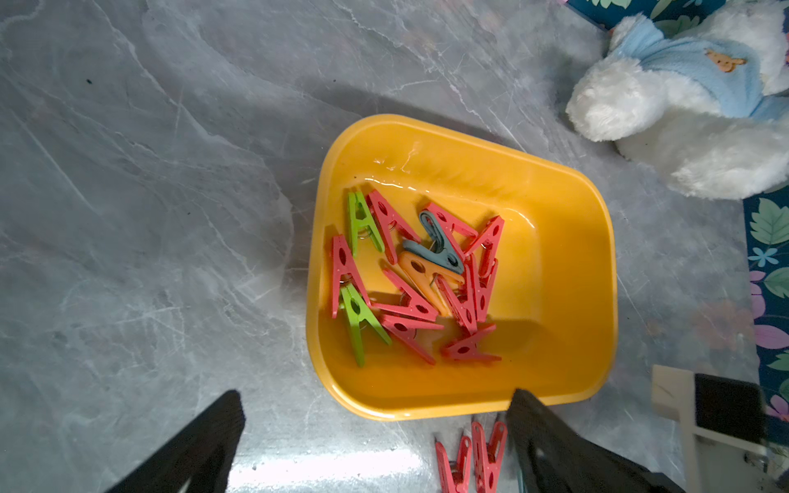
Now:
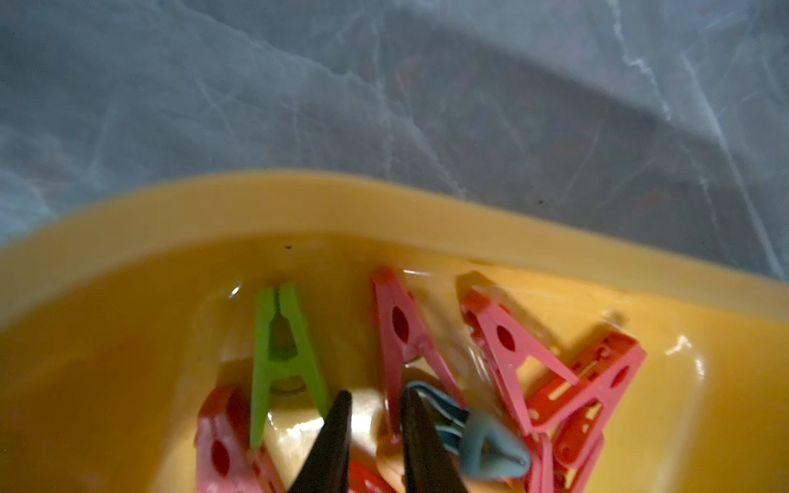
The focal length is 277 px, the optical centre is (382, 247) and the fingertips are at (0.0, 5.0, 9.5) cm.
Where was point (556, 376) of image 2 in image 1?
[470, 236]
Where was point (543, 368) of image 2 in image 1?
[464, 235]
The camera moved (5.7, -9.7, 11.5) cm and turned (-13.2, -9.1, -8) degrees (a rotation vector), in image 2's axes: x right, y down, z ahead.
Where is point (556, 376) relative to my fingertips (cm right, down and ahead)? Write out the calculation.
Match in image 1: (470, 236)
Lens distortion: small
With the camera's turn undone = (470, 236) rotated by (13.2, 9.1, 8) degrees = (531, 185)
Parallax in y = 185 - 376 = -191 px
Pixels from centre = 185 - 247 = -62 px
Depth = (focal length * move down - pixels from centre * move ahead) / parallax = (277 * (-9.7) - (-62) * 11.5) / (-191) = (-2686.9 - (-713)) / (-191) = -1973.9 / (-191) = 10.3 cm
Right of the camera ~ 6.5 cm
Down from the camera ~ 4.6 cm
From the fingertips = (right, down, depth) - fingertips = (6.5, 4.6, 10.3) - (0.0, 5.0, 9.5) = (6.5, -0.4, 0.8) cm
Between the fingers? no
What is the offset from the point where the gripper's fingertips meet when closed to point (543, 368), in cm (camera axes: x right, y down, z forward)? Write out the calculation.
Match in image 1: (464, 235)
Lens distortion: small
With the camera's turn undone = (464, 235) rotated by (13.2, 9.1, 8) degrees = (524, 183)
Parallax in y = 183 - 368 = -185 px
Pixels from centre = 183 - 247 = -64 px
Depth = (focal length * move down - pixels from centre * move ahead) / parallax = (277 * (-9.7) - (-64) * 11.5) / (-185) = (-2686.9 - (-736)) / (-185) = -1950.9 / (-185) = 10.5 cm
Right of the camera ~ 6.2 cm
Down from the camera ~ 4.3 cm
From the fingertips = (right, down, depth) - fingertips = (6.2, 4.3, 10.5) - (0.0, 5.0, 9.5) = (6.2, -0.7, 1.0) cm
Between the fingers? no
